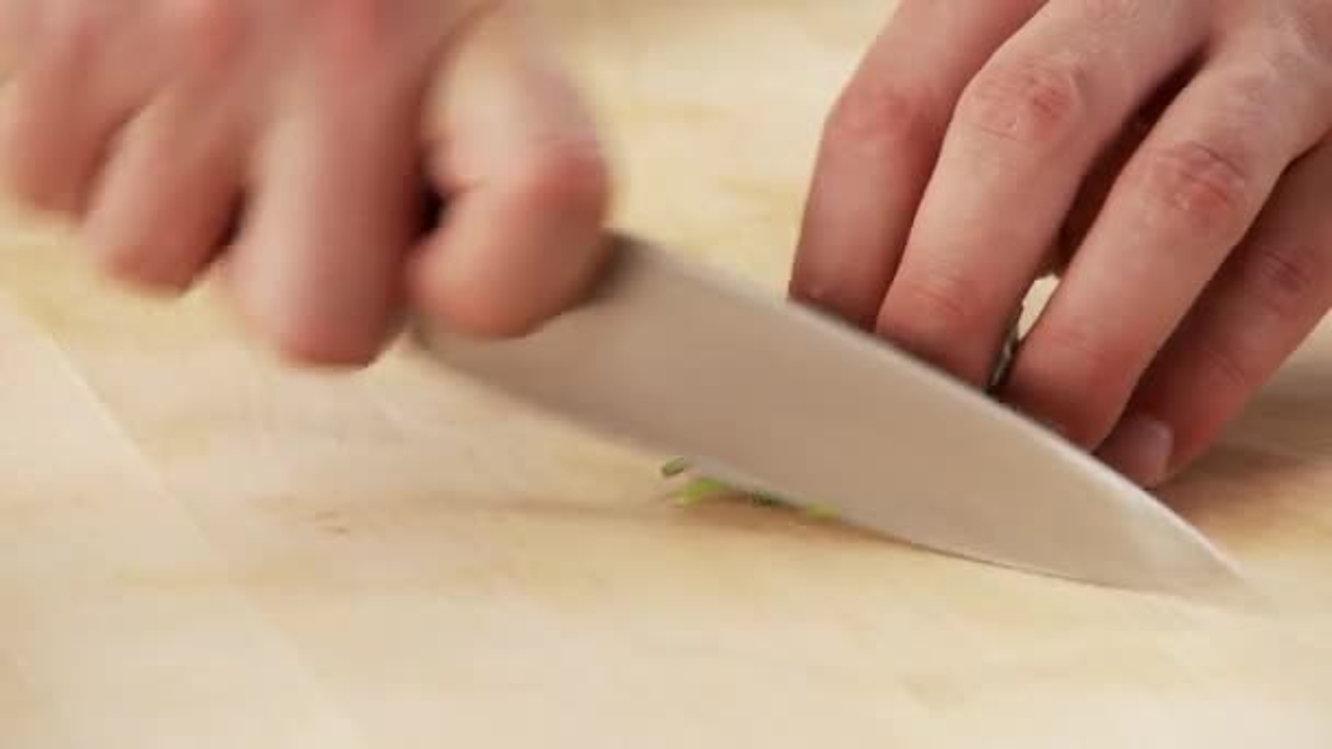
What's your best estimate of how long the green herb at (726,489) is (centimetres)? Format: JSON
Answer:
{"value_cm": 3.3}
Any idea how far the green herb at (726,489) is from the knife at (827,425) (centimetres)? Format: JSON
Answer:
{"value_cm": 3.8}
